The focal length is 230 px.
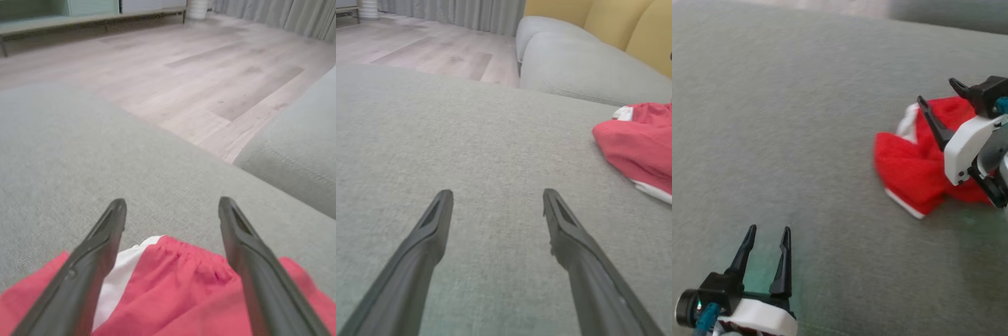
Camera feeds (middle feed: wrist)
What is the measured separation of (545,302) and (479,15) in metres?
3.736

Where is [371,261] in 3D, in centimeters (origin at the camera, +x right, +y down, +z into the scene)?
(-7.9, 5.6, 13.0)

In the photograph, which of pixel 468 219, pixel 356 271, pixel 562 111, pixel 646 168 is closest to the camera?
pixel 356 271

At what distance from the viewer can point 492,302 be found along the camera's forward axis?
12.5 centimetres

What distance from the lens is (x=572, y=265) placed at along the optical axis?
7.6 cm

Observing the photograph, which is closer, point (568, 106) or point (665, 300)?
point (665, 300)

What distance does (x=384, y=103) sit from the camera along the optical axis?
0.269 meters

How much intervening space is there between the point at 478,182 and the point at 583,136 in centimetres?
15.2

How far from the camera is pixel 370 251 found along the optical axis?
134mm

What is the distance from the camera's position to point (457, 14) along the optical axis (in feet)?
10.393

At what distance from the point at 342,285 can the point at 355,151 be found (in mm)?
117

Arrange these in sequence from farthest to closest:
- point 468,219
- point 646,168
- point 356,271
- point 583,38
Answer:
point 583,38 > point 646,168 > point 468,219 > point 356,271

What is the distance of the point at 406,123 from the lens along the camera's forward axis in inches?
9.41

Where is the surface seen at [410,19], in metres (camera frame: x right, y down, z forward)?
(-1.252, -2.004, 3.059)

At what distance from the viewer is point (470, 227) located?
0.513ft

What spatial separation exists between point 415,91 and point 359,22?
2870 mm

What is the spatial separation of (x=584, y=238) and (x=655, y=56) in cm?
139.5

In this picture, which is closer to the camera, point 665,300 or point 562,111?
point 665,300

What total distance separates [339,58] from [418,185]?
1.766 m

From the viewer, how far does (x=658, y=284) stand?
0.486 ft

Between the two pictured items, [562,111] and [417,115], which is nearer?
[417,115]

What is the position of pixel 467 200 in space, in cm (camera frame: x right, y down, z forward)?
(-2.8, 2.5, 17.2)

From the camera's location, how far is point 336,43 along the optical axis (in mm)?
1686
